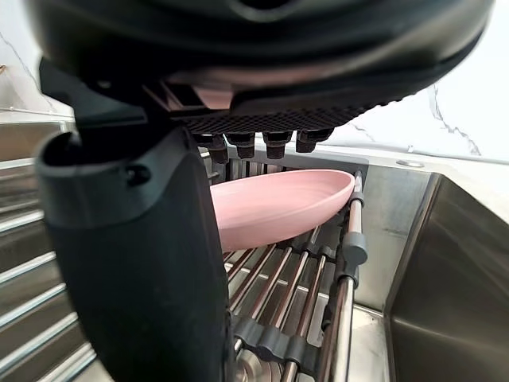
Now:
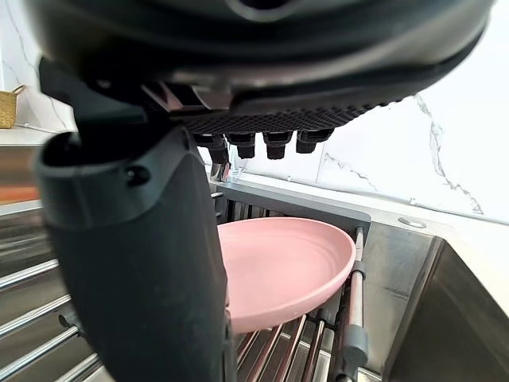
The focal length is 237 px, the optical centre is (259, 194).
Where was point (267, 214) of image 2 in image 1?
[265, 168]
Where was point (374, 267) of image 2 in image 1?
[373, 210]
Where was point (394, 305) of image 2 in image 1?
[393, 245]
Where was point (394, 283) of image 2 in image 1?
[393, 224]
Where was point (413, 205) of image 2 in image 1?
[411, 153]
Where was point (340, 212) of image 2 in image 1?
[338, 159]
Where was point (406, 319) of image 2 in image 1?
[406, 255]
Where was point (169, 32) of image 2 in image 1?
on the gripper
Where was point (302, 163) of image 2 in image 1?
hidden
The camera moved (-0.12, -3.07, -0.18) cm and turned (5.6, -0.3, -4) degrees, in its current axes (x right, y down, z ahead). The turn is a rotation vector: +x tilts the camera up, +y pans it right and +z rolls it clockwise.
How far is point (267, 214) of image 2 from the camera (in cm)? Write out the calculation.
Match in image 1: (265, 168)
Lens distortion: small
With the camera's turn undone = (265, 168) rotated by (-5.6, 0.3, 4) degrees = (267, 192)
Disparity in y = 192 - 214 = -22 px
Pixels from centre = 192 - 194 = -2 px
Depth = (focal length * move down - pixels from centre * move ahead) / disparity = (237 * (-3.07) - (-2) * (-0.18)) / (-22) = (-727.59 - 0.36) / (-22) = -727.95 / (-22) = 33.1 cm
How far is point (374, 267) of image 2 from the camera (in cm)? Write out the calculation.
Match in image 1: (373, 210)
Lens distortion: small
With the camera's turn undone = (373, 210) rotated by (-5.6, 0.3, 4) degrees = (374, 242)
Disparity in y = 242 - 267 = -25 px
Pixels from centre = 242 - 194 = 48 px
Depth = (focal length * move down - pixels from centre * move ahead) / disparity = (237 * (-3.07) - 48 * (-0.18)) / (-25) = (-727.59 - (-8.64)) / (-25) = -718.95 / (-25) = 28.8 cm
